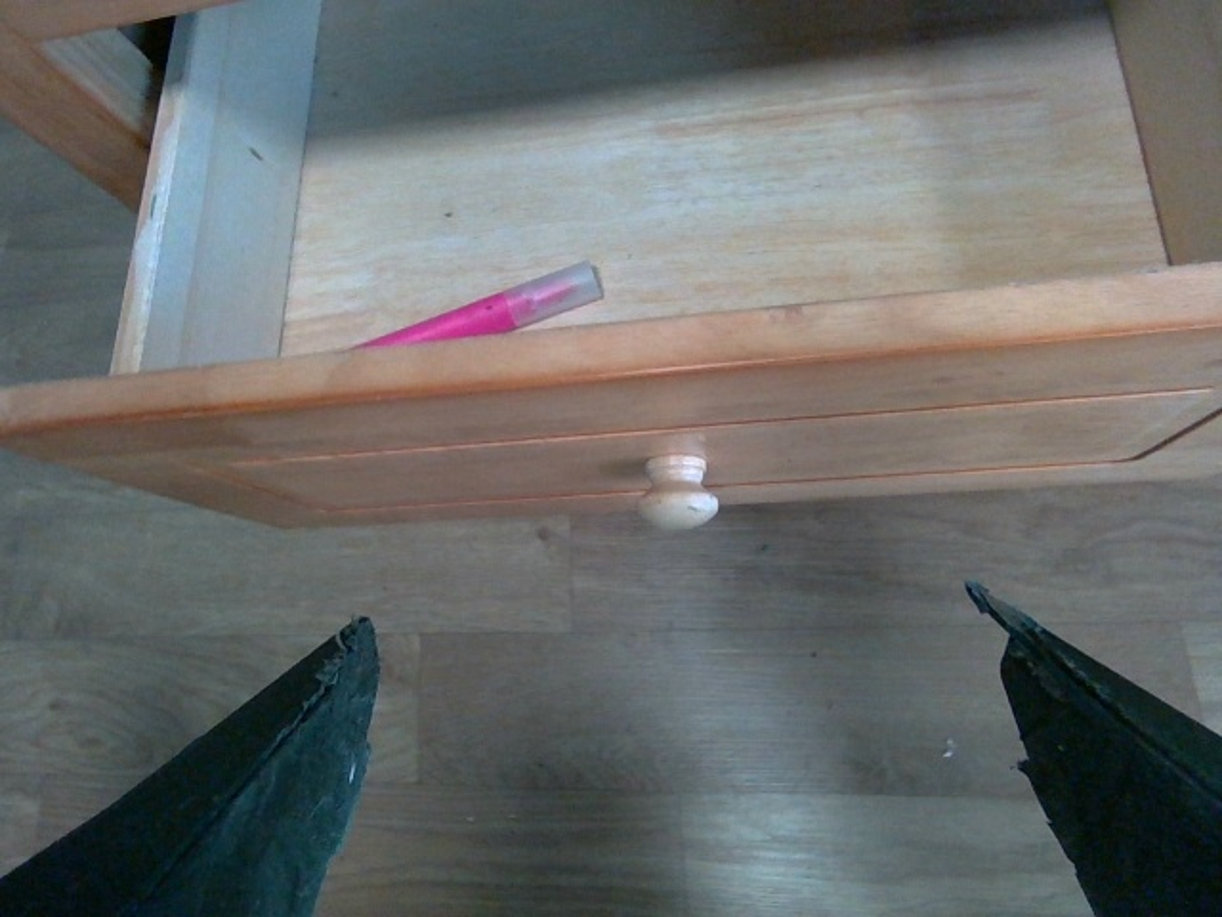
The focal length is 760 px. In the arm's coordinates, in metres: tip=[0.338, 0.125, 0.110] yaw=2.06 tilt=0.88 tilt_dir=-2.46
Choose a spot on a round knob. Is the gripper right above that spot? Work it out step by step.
Round knob: at (676, 505)
Going straight down, the gripper lands at: (768, 711)
Offset right in the picture ≈ -0.015 m
Offset up in the picture ≈ 0.051 m
Picture right, in the arm's axes = (cos(yaw), sin(yaw)) = (cos(2.06), sin(2.06)) = (-0.470, 0.883)
Picture up, in the arm's axes = (-sin(yaw), cos(yaw)) = (-0.883, -0.470)
Move = offset right * picture right + offset up * picture up = -0.015 * (-0.470, 0.883) + 0.051 * (-0.883, -0.470) = (-0.038, -0.037) m
Target = tip + move = (0.338, 0.125) + (-0.038, -0.037) = (0.300, 0.088) m
Length of the move = sqrt((-0.038)^2 + (-0.037)^2) = 0.053 m
Lined up (within 0.02 m)? 0.053 >= 0.02, so no
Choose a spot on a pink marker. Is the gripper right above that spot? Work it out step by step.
Pink marker: at (569, 287)
Going straight down, the gripper lands at: (768, 711)
Offset right in the picture ≈ -0.057 m
Offset up in the picture ≈ 0.146 m
Picture right, in the arm's axes = (cos(yaw), sin(yaw)) = (cos(2.06), sin(2.06)) = (-0.470, 0.883)
Picture up, in the arm's axes = (-sin(yaw), cos(yaw)) = (-0.883, -0.470)
Move = offset right * picture right + offset up * picture up = -0.057 * (-0.470, 0.883) + 0.146 * (-0.883, -0.470) = (-0.102, -0.119) m
Target = tip + move = (0.338, 0.125) + (-0.102, -0.119) = (0.236, 0.006) m
Length of the move = sqrt((-0.102)^2 + (-0.119)^2) = 0.157 m
Lined up (within 0.02 m)? 0.157 >= 0.02, so no
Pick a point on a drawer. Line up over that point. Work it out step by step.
Drawer: at (902, 243)
Going straight down, the gripper lands at: (768, 711)
Offset right in the picture ≈ 0.066 m
Offset up in the picture ≈ 0.161 m
Picture right, in the arm's axes = (cos(yaw), sin(yaw)) = (cos(2.06), sin(2.06)) = (-0.470, 0.883)
Picture up, in the arm's axes = (-sin(yaw), cos(yaw)) = (-0.883, -0.470)
Move = offset right * picture right + offset up * picture up = 0.066 * (-0.470, 0.883) + 0.161 * (-0.883, -0.470) = (-0.173, -0.017) m
Target = tip + move = (0.338, 0.125) + (-0.173, -0.017) = (0.165, 0.108) m
Length of the move = sqrt((-0.173)^2 + (-0.017)^2) = 0.174 m
Lined up already (within 0.02 m)? 0.174 >= 0.02, so no
